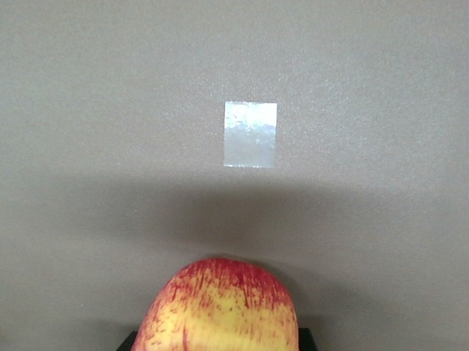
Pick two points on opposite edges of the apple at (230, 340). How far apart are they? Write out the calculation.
Actual span ≈ 5.6 cm
Endpoints: (135, 340), (298, 340)
Apparent span = 298 − 135 = 163 px
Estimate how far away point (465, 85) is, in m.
0.152
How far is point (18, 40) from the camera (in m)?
0.156
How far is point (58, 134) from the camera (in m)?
0.161
